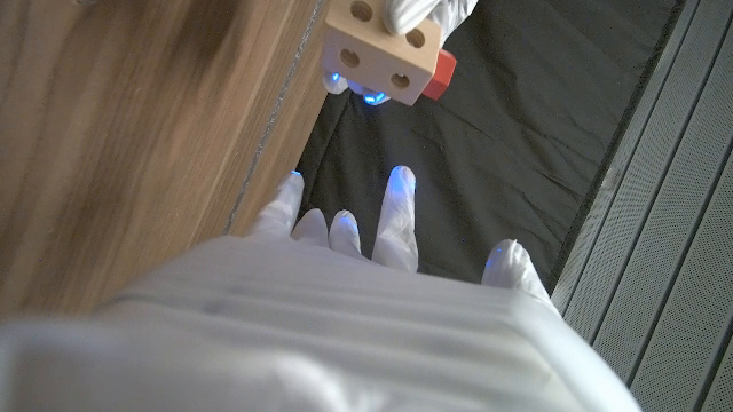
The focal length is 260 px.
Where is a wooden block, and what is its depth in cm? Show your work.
Pixel: (387, 62)
Edge pixels: (327, 23), (434, 69)
Apparent size = √((434 − 327)² + (69 − 23)²) = 116 px
Real size ≈ 5.6 cm
Distance from the camera = focal length × real size / apparent size = 260 × 5.6 / 116 = 12.6 cm
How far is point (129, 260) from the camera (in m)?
0.239
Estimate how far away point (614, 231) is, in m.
1.337
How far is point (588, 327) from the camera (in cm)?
124.7
